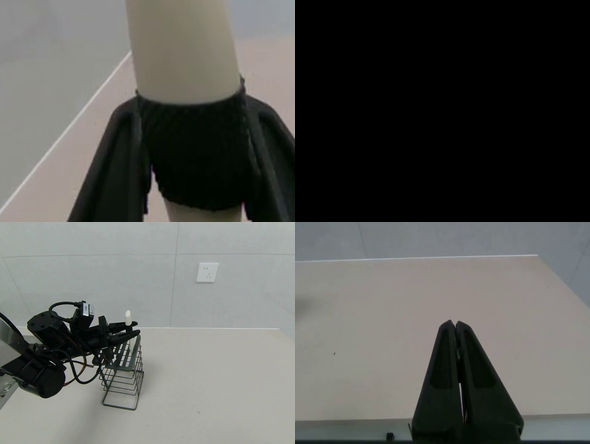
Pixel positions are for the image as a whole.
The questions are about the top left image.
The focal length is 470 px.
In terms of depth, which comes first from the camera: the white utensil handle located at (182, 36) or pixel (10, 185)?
The white utensil handle located at (182, 36) sits closer.
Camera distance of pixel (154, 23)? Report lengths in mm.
I'd estimate 90 millimetres.
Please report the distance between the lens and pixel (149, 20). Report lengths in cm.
The depth is 9.1 centimetres.
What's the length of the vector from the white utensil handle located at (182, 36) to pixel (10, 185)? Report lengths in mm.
My estimate is 682 millimetres.
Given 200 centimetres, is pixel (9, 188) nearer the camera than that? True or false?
True.
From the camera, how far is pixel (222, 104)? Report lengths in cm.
It's about 9.3 centimetres away.
